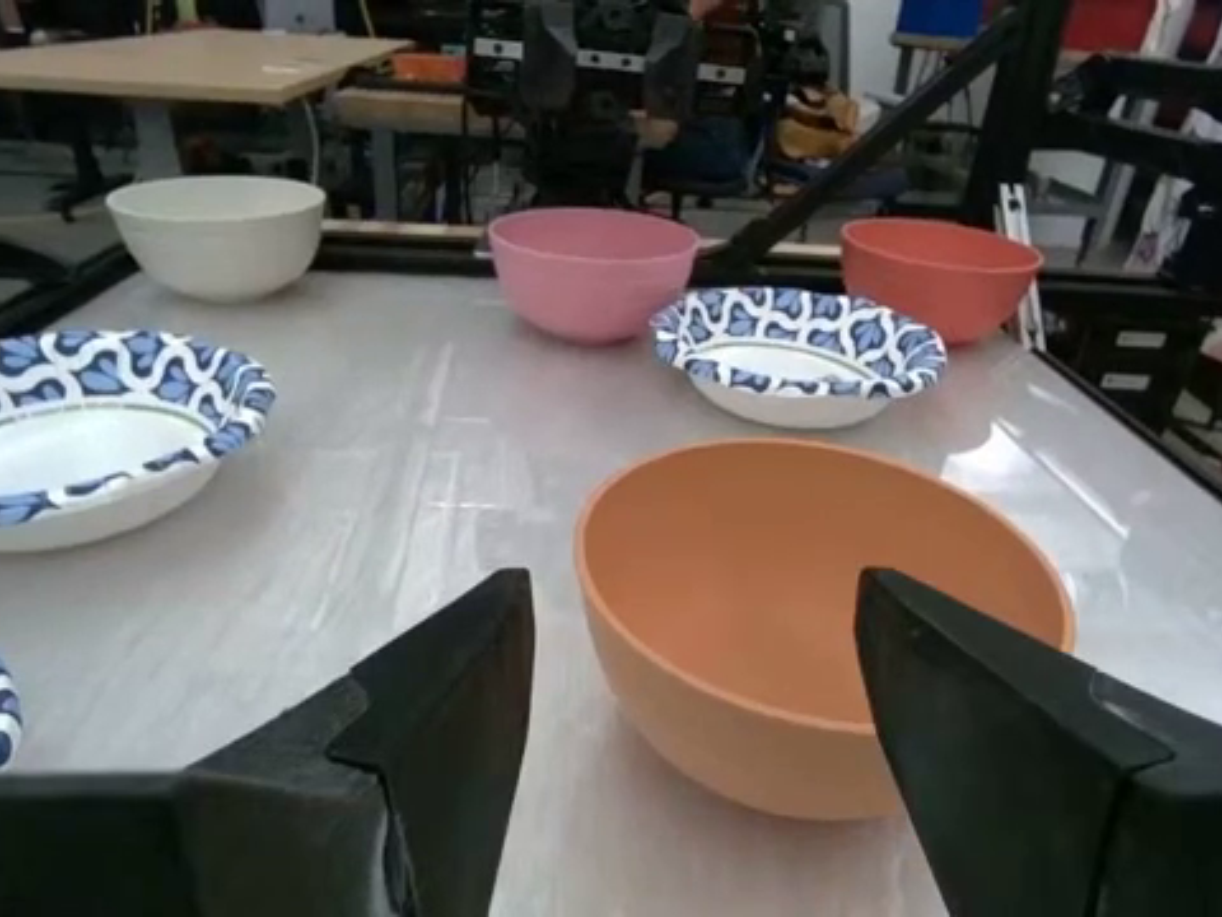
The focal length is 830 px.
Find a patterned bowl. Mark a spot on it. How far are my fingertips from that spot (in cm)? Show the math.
Where the fingertips would meet: pixel (694, 613), depth ~ 11.0 cm
Patterned bowl: pixel (800, 357), depth ~ 62.2 cm
Forward = object depth - fingertip depth = 62.2 - 11.0 = 51.2 cm
Right of the fingertips ~ 12.8 cm
Down from the fingertips ~ -10.3 cm
Distance = sqrt(forward**2 + right**2 + down**2) = sqrt(51.2**2 + 12.8**2 + (-10.3)**2) = 53.8 cm
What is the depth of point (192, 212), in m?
0.71
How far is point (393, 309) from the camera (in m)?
0.68
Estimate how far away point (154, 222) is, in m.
0.60
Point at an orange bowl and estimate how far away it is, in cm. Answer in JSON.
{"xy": [731, 533], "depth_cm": 33.2}
